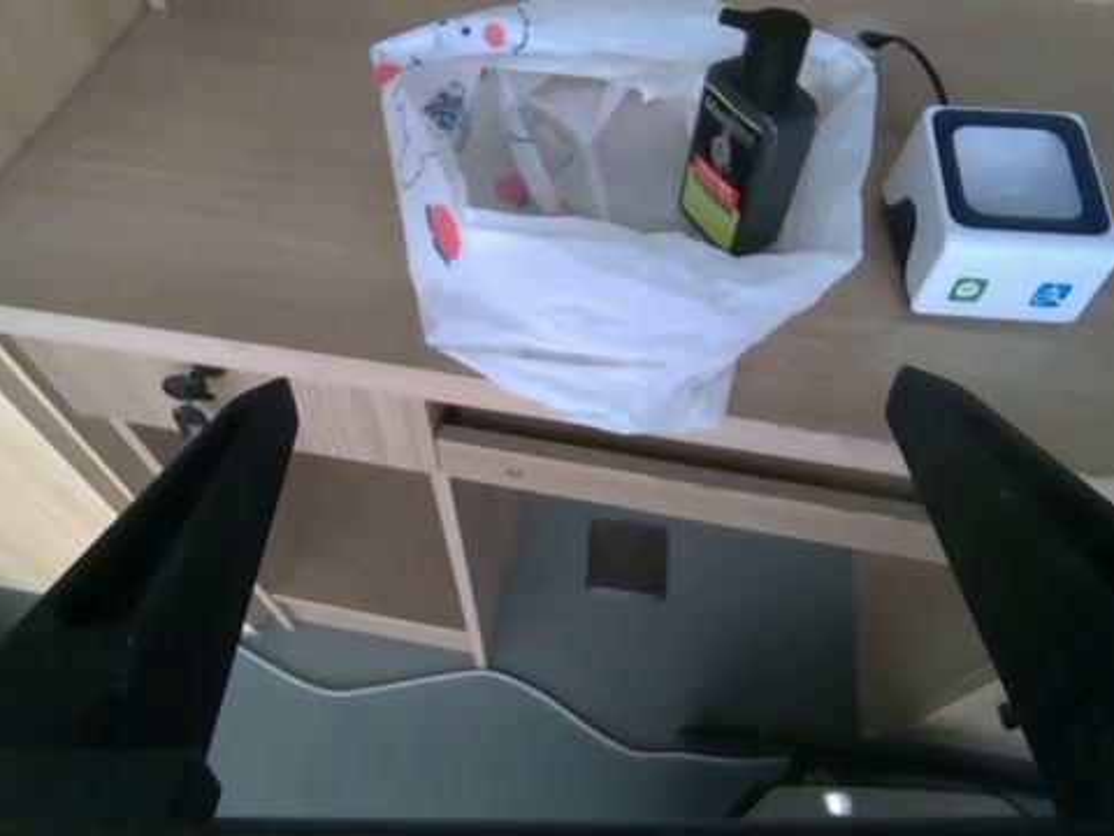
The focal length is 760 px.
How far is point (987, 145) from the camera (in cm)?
43.9
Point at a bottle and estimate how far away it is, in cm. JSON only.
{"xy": [757, 107], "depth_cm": 39.9}
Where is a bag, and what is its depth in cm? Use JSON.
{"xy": [588, 303], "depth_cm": 35.5}
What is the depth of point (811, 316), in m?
0.454
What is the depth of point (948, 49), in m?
0.618
